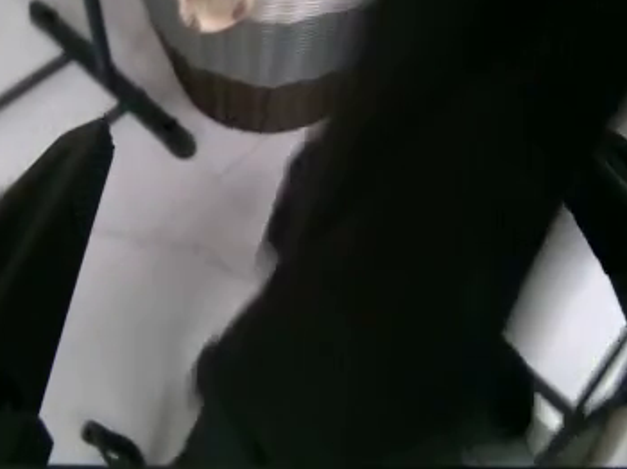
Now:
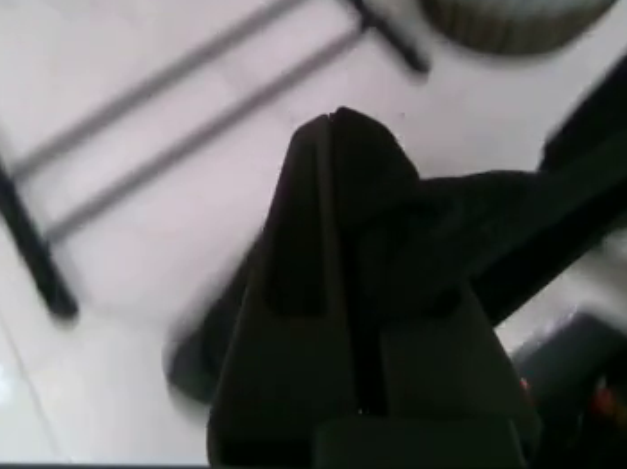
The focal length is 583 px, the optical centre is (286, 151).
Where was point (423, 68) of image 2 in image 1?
[188, 152]
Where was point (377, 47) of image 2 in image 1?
[136, 132]
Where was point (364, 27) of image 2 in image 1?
[121, 113]
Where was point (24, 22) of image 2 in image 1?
out of view
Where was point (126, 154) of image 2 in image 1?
out of view
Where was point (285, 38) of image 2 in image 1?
[31, 125]
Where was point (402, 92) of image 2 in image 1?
[170, 173]
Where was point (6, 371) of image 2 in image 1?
out of view
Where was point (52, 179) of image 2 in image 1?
out of view
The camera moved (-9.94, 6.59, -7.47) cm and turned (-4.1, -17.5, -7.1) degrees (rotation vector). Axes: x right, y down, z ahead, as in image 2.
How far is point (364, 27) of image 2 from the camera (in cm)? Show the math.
In image 1: (121, 113)
Lens distortion: small
Corrected for the turn = (121, 113) rotated by (4.1, 17.5, 7.1) degrees = (311, 64)
Shift in x = 311 − 364 = -53 px
Pixels from centre = 311 − 286 = 25 px
Depth = (focal length × move right − pixels from centre × move ahead) / shift = (583 × (-9.94) − 25 × (-7.47)) / (-53) = (-5795.02 − (-186.75)) / (-53) = -5608.27 / (-53) = 105.8 cm
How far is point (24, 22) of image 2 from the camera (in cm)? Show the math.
In image 1: out of view, so can't triangulate
Estimated depth ≈ 115.6 cm
